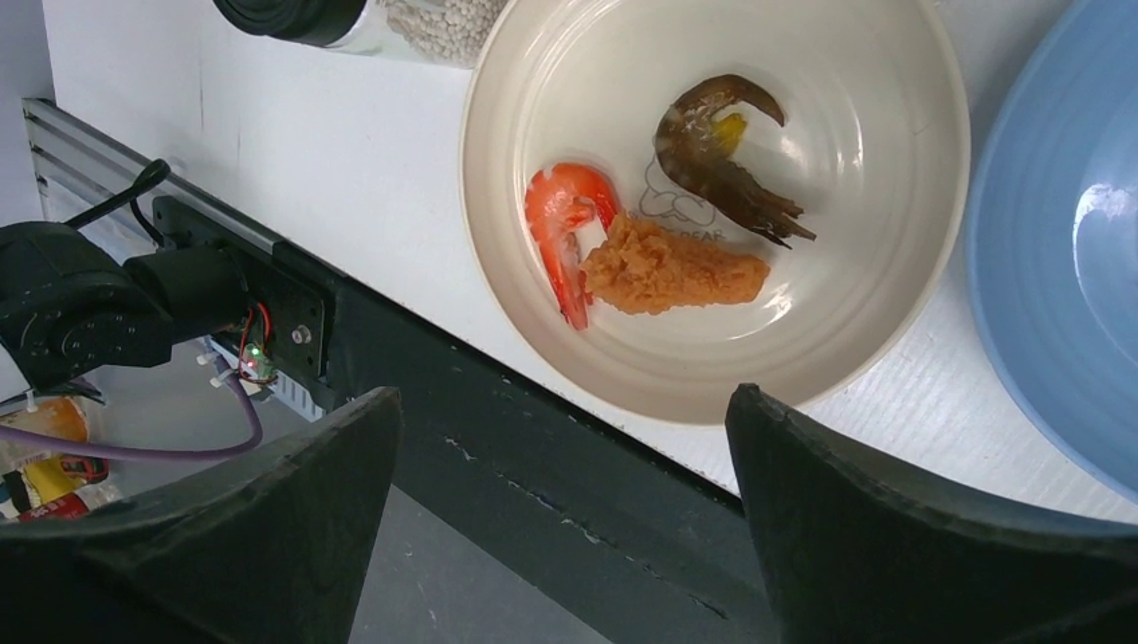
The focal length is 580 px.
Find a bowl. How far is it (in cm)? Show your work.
Pixel: (591, 63)
Endpoints: (466, 212), (961, 212)
Size in pixels = 961 - 466 = 495 px
Physical size ≈ 19.6 cm
Depth = focal length · physical size / size in pixels = 580 · 19.6 / 495 = 23.0 cm
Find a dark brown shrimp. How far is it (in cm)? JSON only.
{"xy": [705, 173], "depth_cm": 22.7}
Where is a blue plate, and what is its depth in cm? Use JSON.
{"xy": [1052, 201], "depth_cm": 18.0}
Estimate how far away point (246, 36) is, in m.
0.352
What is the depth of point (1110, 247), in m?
0.179
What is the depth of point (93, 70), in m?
0.450
